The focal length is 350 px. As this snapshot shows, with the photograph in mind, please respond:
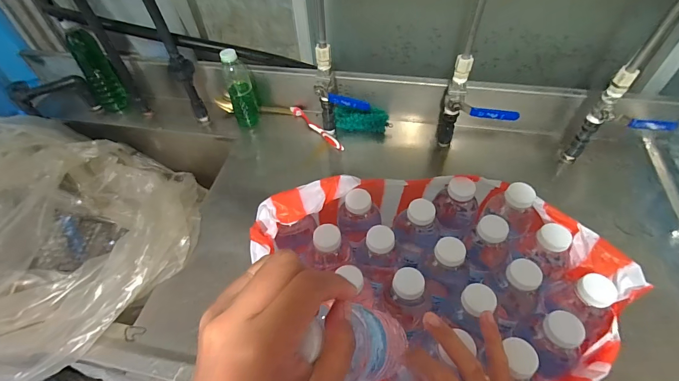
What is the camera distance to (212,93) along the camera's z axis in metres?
0.845

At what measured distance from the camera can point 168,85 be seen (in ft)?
2.943

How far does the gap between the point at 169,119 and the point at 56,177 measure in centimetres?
32.5

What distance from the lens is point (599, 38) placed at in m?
0.693

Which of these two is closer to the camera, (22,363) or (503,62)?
(22,363)

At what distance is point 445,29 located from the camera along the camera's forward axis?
28.38 inches

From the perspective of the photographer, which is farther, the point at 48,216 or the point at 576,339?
the point at 48,216

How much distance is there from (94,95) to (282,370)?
958mm

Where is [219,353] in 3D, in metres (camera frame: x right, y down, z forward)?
(-0.055, 0.075, 0.160)

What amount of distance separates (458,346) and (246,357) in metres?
0.179

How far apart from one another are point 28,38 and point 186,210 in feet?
2.398

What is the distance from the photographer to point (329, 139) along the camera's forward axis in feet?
2.505

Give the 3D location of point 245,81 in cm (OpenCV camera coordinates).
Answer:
(-20.6, -23.9, 76.2)

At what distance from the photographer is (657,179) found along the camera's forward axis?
0.679m

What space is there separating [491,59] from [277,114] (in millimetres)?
494

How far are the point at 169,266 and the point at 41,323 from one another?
0.612 ft

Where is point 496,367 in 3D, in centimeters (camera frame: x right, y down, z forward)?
(12.5, 14.1, 27.5)

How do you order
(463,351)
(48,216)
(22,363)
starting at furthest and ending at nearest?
1. (48,216)
2. (22,363)
3. (463,351)

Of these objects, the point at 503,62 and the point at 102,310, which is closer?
the point at 102,310

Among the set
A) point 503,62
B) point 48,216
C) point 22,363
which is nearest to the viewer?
point 22,363

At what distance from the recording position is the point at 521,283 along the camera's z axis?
0.348 metres

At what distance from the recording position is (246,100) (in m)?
0.770

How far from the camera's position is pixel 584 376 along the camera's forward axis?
0.318 metres
